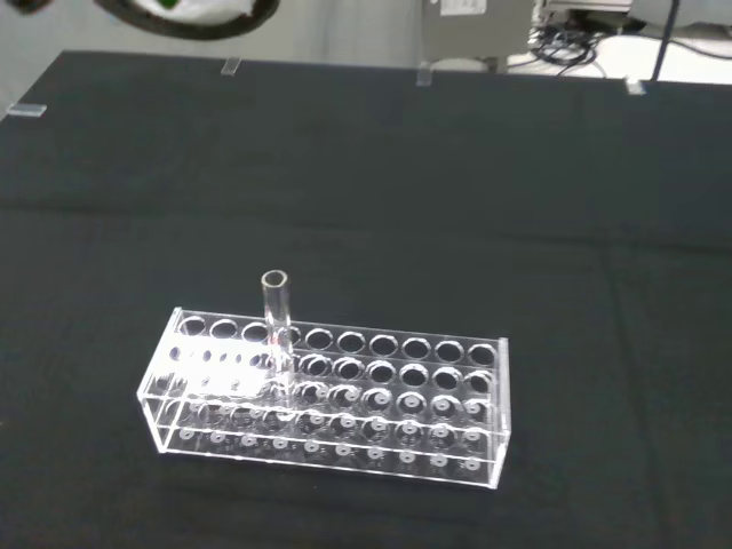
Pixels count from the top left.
Checking: how far is the test tube seen at (276,326) from my camera right now?
Roughly 0.468 meters
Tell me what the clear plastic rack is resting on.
The rack is resting on a black-covered table.
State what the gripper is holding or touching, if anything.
The gripper isn't visibly holding or touching anything.
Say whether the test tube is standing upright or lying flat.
Standing upright
How far back from the lens is the spot at pixel (281,470)?
Roughly 0.517 meters
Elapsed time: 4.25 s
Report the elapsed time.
4.25 s
